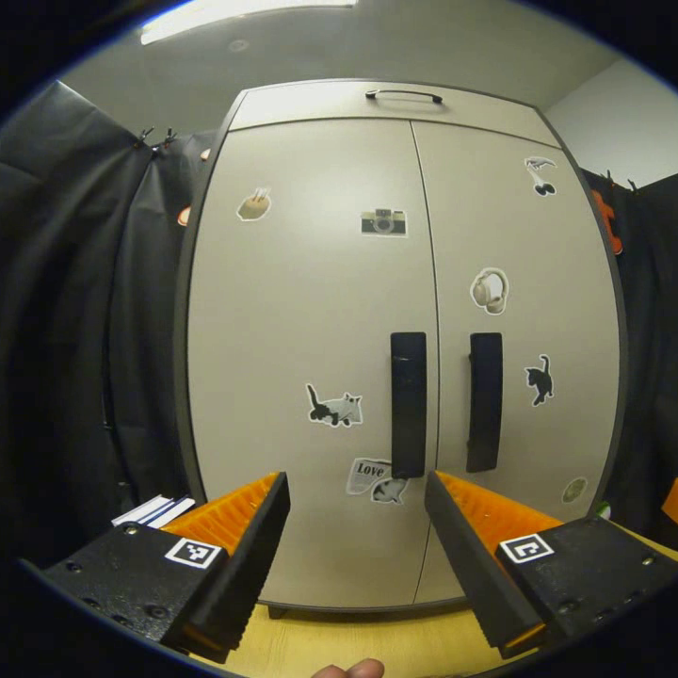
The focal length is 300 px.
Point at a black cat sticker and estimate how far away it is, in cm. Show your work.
Pixel: (340, 411)
Edge pixels: (311, 403), (360, 414)
Apparent size = √((360 - 311)² + (414 - 403)²) = 50 px
Actual size ≈ 4.5 cm
Distance from the camera = focal length × actual size / apparent size = 300 × 4.5 / 50 = 27.0 cm
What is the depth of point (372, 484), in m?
0.255
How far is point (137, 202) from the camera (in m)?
0.576
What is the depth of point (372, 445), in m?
0.256
